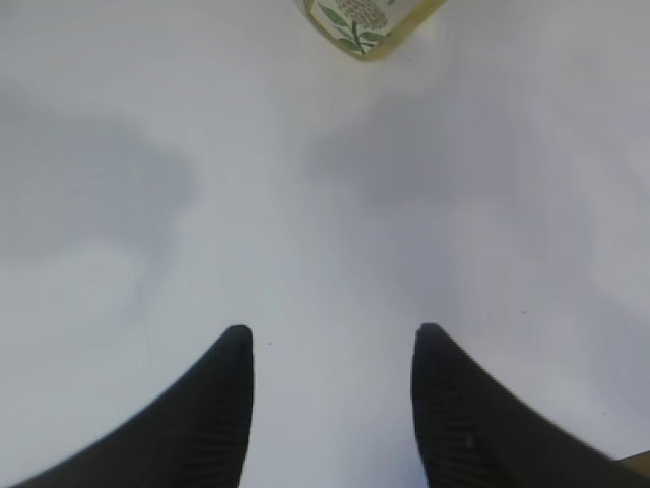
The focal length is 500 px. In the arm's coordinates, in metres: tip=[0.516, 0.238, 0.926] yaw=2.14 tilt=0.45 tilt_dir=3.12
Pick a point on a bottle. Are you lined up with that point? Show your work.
Bottle: at (367, 27)
Spot straight below the gripper: (260, 290)
Error right in the picture: about 0.041 m
Error up in the picture: about 0.121 m
Picture right, in the arm's axes = (cos(yaw), sin(yaw)) = (cos(2.14), sin(2.14)) = (-0.539, 0.842)
Picture up, in the arm's axes = (-sin(yaw), cos(yaw)) = (-0.842, -0.539)
Move = error right * picture right + error up * picture up = 0.041 * (-0.539, 0.842) + 0.121 * (-0.842, -0.539) = (-0.124, -0.031) m
New position = tip + move = (0.516, 0.238) + (-0.124, -0.031) = (0.392, 0.207) m
Distance to move = sqrt((-0.124)^2 + (-0.031)^2) = 0.128 m
Lined up (within 0.02 m)? 0.128 >= 0.02, so no
